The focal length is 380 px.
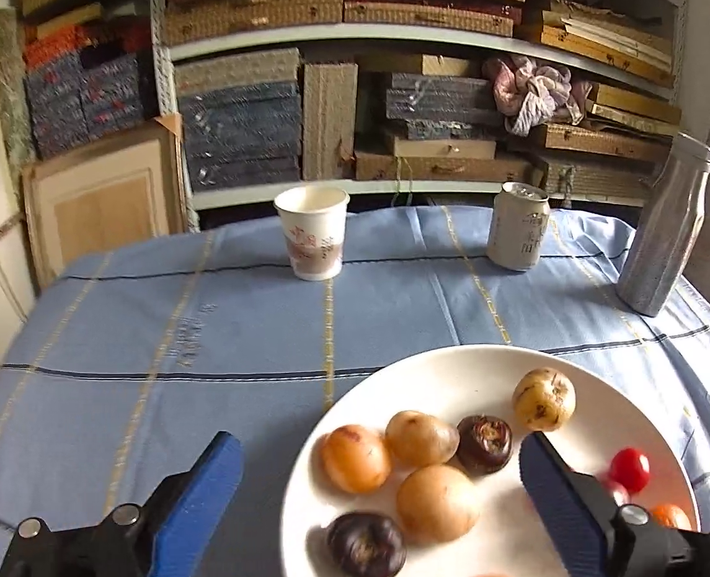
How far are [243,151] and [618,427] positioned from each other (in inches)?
47.77

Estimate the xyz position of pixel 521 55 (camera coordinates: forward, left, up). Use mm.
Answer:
(1037, -542, 818)

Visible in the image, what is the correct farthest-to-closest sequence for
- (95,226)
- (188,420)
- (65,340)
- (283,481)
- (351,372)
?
(95,226)
(65,340)
(351,372)
(188,420)
(283,481)

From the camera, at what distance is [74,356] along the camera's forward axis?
1.000 ft

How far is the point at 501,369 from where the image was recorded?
0.26 meters

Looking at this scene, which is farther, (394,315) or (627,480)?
(394,315)

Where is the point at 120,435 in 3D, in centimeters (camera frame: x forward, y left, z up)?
(23.8, 18.4, -10.6)

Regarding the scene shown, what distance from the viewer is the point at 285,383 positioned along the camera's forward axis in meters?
0.28

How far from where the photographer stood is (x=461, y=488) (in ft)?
0.57

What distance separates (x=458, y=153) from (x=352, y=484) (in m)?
1.20

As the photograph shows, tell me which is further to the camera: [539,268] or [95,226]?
[95,226]

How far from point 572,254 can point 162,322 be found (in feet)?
1.64

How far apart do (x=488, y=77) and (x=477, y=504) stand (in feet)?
4.36

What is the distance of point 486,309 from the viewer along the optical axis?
35.5 cm

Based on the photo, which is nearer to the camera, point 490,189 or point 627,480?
point 627,480

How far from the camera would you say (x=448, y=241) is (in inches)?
18.19

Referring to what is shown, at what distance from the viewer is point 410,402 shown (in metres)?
0.24

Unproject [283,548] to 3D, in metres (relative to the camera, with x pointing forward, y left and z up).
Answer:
(0.147, 0.036, -0.120)

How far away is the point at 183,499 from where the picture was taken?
7.3 centimetres

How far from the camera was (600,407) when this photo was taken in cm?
22.3

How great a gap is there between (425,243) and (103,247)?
3.589 ft

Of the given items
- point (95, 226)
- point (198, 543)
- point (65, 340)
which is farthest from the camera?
point (95, 226)

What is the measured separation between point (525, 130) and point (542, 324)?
964mm
